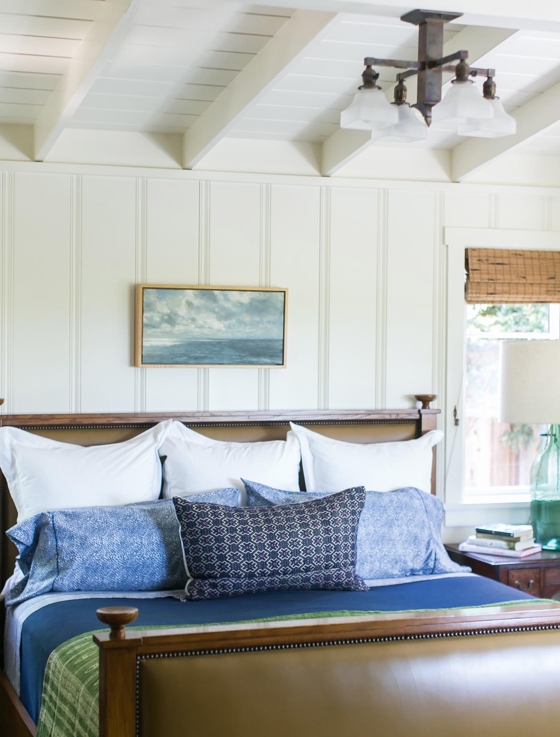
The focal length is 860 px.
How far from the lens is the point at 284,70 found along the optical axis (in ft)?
9.11

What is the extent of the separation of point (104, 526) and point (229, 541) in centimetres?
50

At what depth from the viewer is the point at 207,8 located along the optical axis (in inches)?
102

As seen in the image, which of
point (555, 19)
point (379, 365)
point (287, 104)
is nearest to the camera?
point (555, 19)

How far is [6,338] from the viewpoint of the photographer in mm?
3703

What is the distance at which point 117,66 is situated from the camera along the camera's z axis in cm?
304

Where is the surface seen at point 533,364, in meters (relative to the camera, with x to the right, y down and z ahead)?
(1.13, -0.02, 3.82)

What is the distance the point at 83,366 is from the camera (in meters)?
3.79

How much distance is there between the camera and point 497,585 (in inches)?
130

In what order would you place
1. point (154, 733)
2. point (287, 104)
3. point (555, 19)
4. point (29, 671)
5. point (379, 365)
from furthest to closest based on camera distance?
point (379, 365)
point (287, 104)
point (29, 671)
point (555, 19)
point (154, 733)

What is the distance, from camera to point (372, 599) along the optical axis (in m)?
3.03

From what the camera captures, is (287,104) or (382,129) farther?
(287,104)

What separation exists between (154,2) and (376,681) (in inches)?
77.5

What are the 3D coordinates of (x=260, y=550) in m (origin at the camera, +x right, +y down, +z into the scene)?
(-0.07, 0.65, 3.06)

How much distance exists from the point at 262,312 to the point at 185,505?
1.22 metres

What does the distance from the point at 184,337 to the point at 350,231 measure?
0.97 m

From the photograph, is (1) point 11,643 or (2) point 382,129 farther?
(1) point 11,643

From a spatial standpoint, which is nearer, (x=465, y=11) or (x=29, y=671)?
(x=465, y=11)

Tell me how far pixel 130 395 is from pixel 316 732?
7.13 feet

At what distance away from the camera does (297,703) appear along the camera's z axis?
1.93 meters

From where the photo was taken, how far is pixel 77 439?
12.2 ft

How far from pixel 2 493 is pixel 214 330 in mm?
1159

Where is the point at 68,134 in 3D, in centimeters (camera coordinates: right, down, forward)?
(-93, -103, 378)
